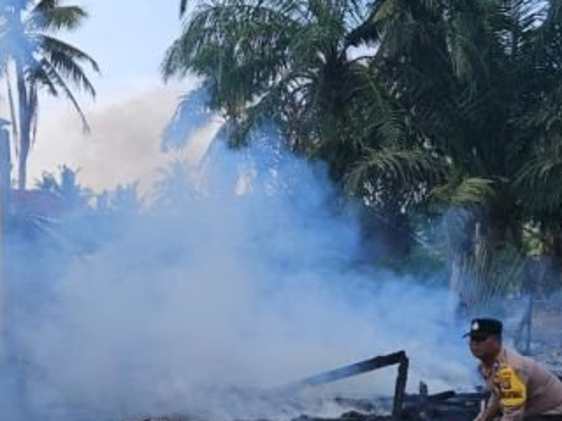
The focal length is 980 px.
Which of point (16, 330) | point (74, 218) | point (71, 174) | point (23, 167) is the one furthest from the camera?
point (71, 174)

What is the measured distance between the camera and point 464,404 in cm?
1076

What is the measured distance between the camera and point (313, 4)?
17901 mm

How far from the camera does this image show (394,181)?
17055 millimetres

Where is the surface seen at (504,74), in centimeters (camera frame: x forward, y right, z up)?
(1835, 408, 247)

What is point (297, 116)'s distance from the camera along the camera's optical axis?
59.1ft

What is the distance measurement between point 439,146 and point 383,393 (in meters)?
6.43

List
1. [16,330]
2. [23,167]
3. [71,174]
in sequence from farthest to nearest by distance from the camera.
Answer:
[71,174], [23,167], [16,330]

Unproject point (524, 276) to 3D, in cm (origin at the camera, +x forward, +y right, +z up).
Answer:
(1727, 422, -115)

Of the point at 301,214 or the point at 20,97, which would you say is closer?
the point at 301,214

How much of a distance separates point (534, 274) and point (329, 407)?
30.5 feet

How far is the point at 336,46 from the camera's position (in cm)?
1797

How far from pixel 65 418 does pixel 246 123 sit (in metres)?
8.42

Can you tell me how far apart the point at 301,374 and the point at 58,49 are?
19.1m

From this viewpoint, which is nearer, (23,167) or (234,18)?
(234,18)

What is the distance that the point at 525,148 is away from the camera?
18.3 metres

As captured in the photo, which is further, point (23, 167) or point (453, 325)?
point (23, 167)

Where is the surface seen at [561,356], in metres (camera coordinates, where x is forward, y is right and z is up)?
(17.14, 4.84, -2.54)

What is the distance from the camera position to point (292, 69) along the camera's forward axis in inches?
705

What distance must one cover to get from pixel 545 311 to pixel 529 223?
236 centimetres

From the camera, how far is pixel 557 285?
67.0 feet

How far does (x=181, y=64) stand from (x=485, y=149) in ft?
19.3

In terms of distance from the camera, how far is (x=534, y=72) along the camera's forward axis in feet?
60.8
